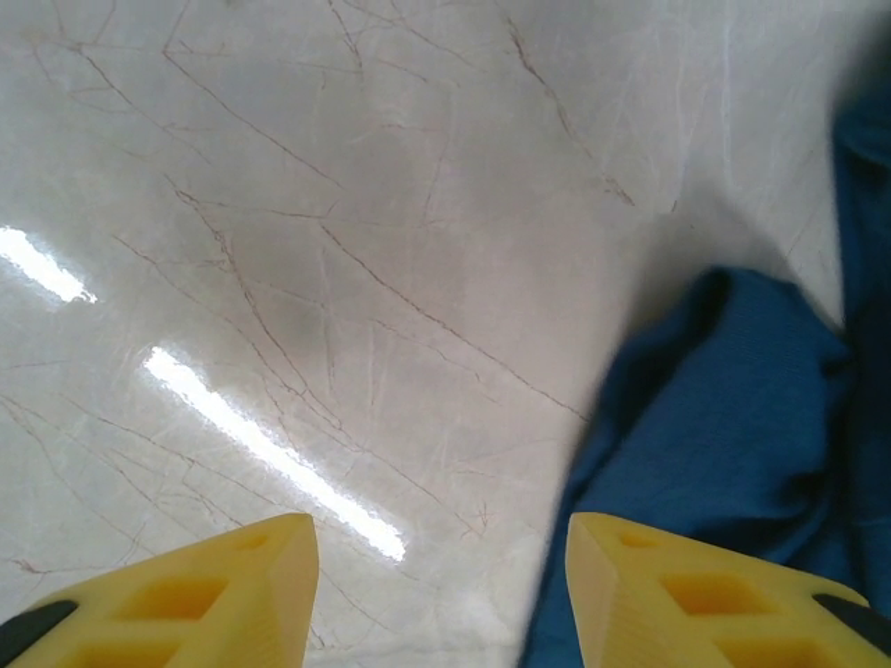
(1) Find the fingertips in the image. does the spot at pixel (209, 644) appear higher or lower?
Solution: Lower
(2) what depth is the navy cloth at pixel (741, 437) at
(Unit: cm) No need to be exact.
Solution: 14 centimeters
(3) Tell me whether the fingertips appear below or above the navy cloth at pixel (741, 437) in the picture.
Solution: Below
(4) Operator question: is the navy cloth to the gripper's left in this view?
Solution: No
